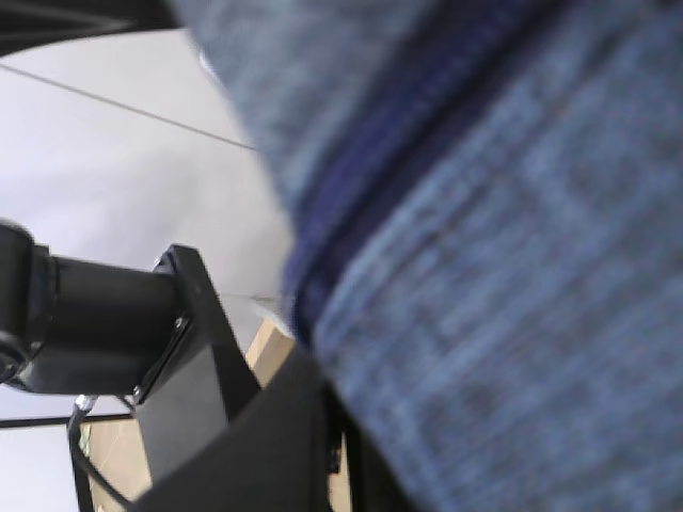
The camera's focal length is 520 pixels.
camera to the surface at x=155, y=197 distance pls roughly 0.963 meters
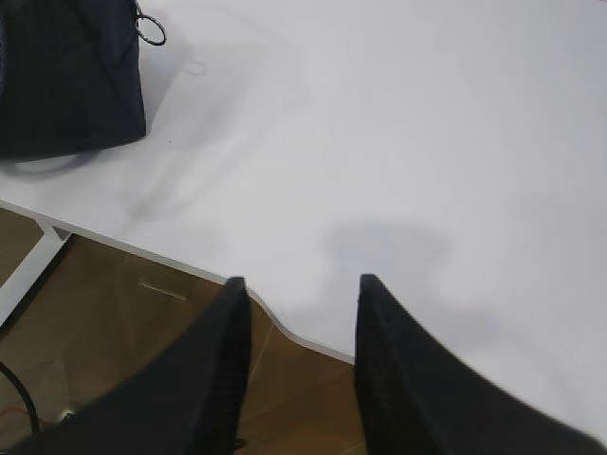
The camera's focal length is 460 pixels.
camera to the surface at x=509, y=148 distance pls roughly 0.428 meters
